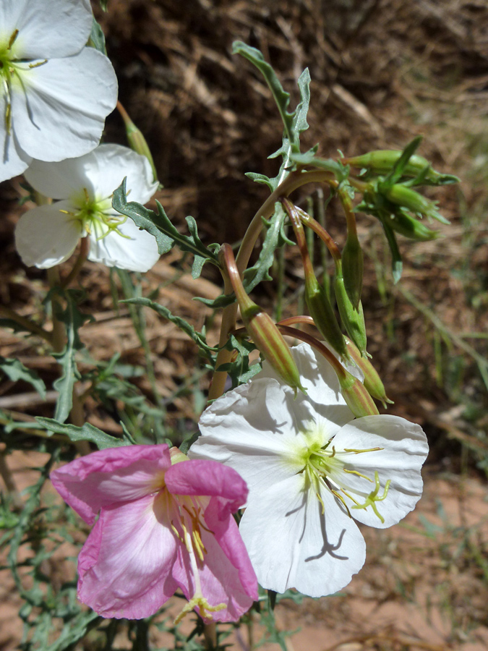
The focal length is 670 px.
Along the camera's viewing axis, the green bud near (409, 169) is 12.5 centimeters out.
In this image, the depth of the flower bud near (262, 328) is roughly 13.5 centimeters.
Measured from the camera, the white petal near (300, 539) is 14.4 centimeters away.
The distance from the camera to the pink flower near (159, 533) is 14.1 centimeters.
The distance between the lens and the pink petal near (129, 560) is 13.7 centimeters.
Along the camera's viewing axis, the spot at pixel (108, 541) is 13.5 centimeters out.
